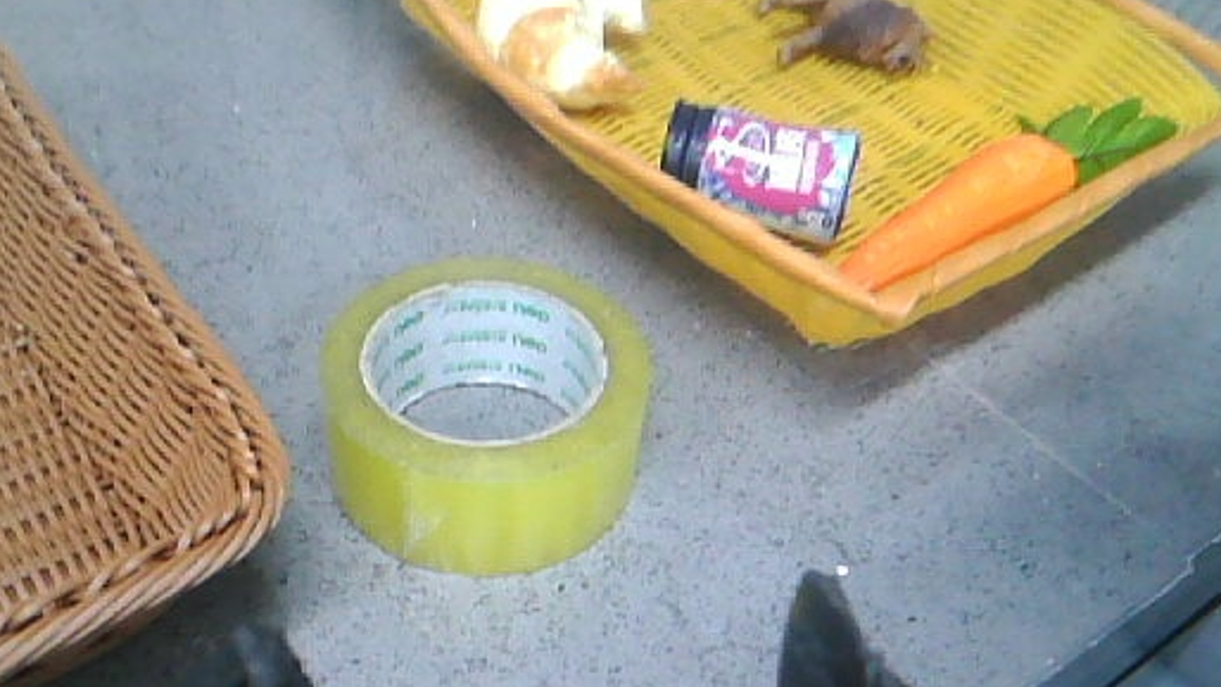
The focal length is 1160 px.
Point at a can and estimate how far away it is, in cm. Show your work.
Position in the image: (761, 167)
Edges: (663, 148), (848, 192)
Size in pixels = sqrt((848 - 663)^2 + (192 - 148)^2) = 190 px
Physical size ≈ 7.7 cm
Depth = focal length * physical size / size in pixels = 1160 * 7.7 / 190 = 47.0 cm
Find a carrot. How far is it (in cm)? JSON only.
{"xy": [960, 208], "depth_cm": 47.6}
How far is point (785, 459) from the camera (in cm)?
42.9
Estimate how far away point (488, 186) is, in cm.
53.7
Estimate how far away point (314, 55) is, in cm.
61.1
